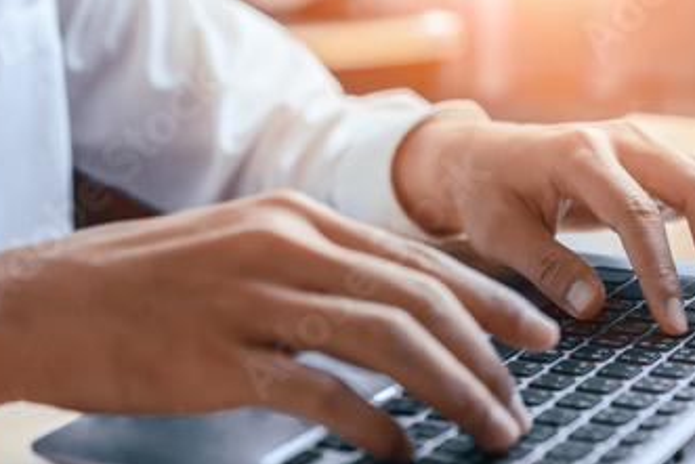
[request] What's the depth to the laptop keyboard? I need it in inches. Return JSON.
[reply] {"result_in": 23.1}
[request] camera to the shirt cuff @ (378,160) distance pls
I need it in inches. Return JSON.
[reply] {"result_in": 35.8}
[request] What's the camera's distance to pixel (93,70)? I need it in inches. Return JSON.
[reply] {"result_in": 40.2}
[request] Camera-to-pixel (171,198) range? I need it in inches. Return JSON.
[reply] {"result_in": 40.8}
[request] State how much farther from the camera pixel (154,177) is than pixel (89,357). I need it in inches. Return JSON.
[reply] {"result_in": 17.4}
